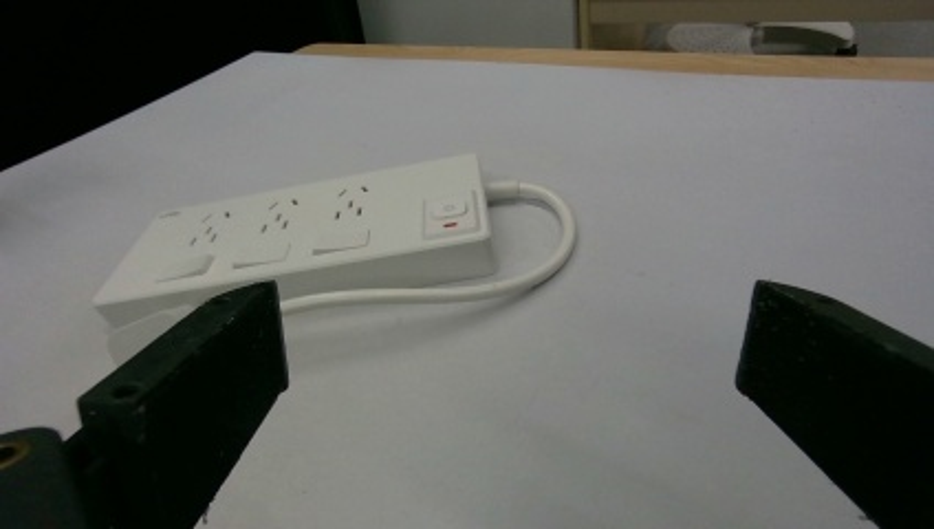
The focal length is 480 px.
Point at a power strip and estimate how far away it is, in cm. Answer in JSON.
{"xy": [384, 228], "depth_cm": 25.2}
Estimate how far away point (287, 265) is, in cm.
24.2
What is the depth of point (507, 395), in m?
0.191
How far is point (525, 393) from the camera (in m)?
0.190
